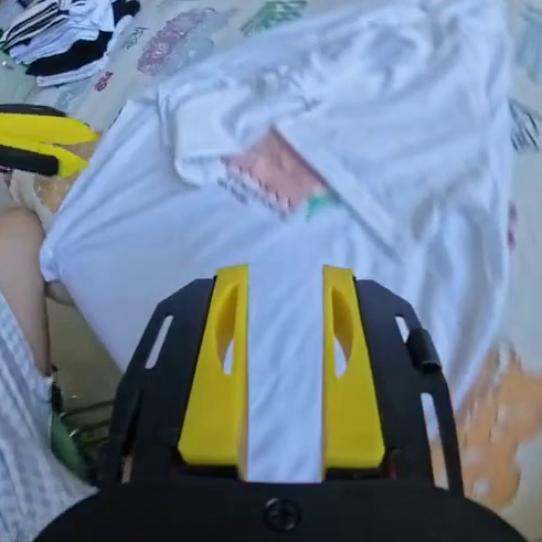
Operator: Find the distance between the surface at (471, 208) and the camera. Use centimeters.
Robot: It's roughly 22.1 centimeters from the lens.
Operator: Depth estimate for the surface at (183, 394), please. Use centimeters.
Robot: I'd say 7.0 centimeters.
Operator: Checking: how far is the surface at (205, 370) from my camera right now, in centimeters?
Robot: 7.6 centimeters.
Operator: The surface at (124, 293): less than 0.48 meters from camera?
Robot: yep
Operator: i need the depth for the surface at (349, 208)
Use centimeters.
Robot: It's 25.7 centimeters away.
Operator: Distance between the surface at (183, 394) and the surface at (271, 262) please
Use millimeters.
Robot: approx 206 millimeters
